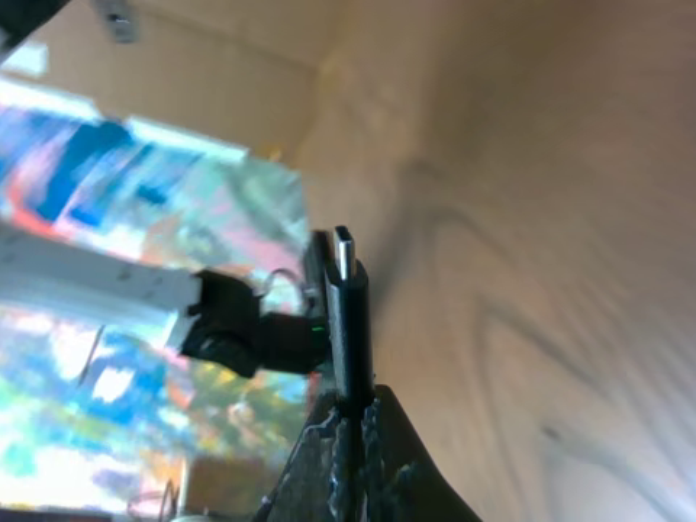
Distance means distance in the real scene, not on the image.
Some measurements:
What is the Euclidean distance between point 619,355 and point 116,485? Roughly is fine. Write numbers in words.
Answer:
one hundred seventy-seven centimetres
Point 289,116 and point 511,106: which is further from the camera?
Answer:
point 289,116
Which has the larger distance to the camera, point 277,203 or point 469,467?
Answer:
point 277,203
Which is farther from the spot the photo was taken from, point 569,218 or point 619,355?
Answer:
point 569,218
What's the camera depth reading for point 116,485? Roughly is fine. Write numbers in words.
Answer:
one hundred fifty-six centimetres
